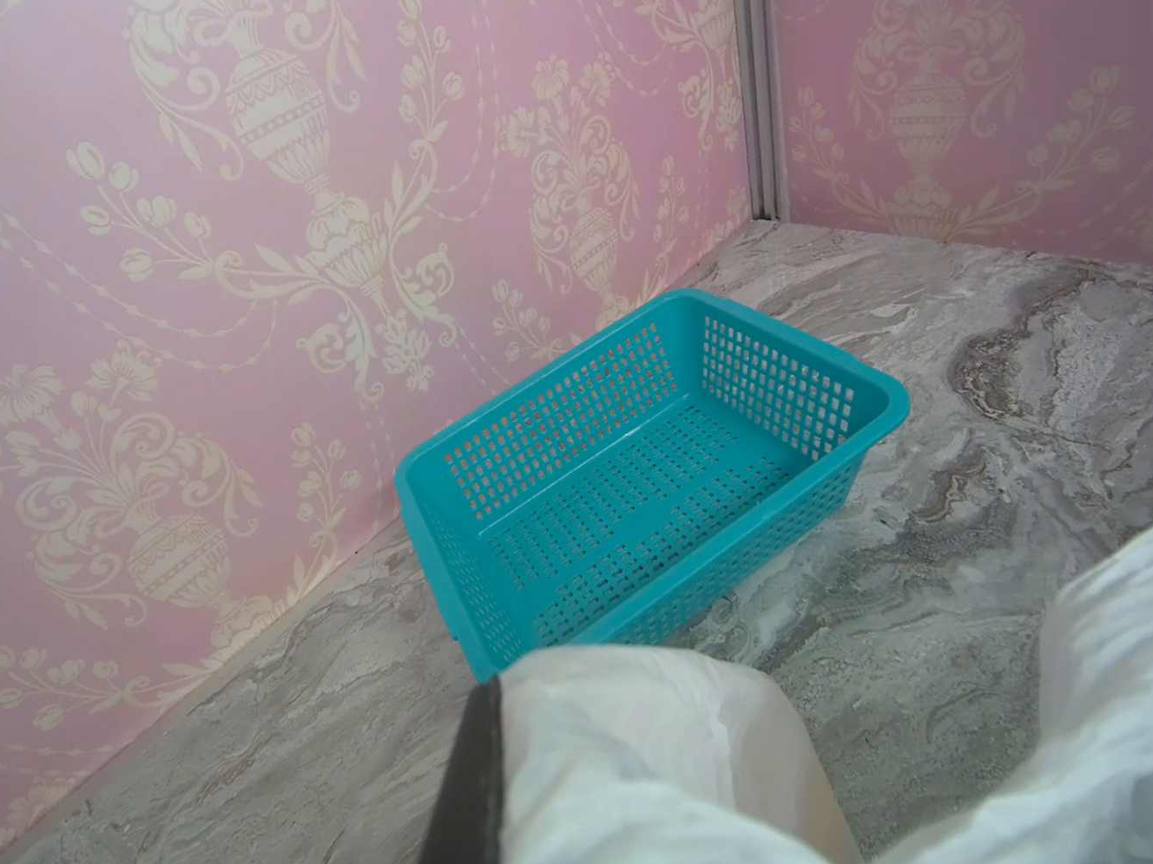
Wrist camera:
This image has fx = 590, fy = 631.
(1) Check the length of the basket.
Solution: Roughly 37.2cm
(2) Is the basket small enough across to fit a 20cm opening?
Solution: No
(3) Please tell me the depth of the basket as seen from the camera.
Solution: Roughly 58.1cm
